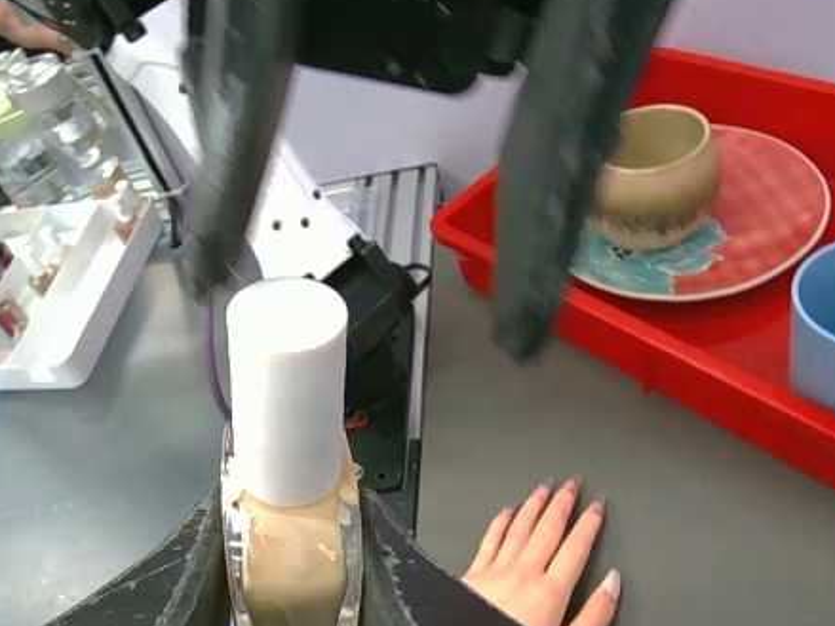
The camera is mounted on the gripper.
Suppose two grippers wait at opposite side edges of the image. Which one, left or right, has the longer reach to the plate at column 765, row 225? left
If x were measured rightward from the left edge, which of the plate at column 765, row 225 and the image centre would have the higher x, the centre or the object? the object
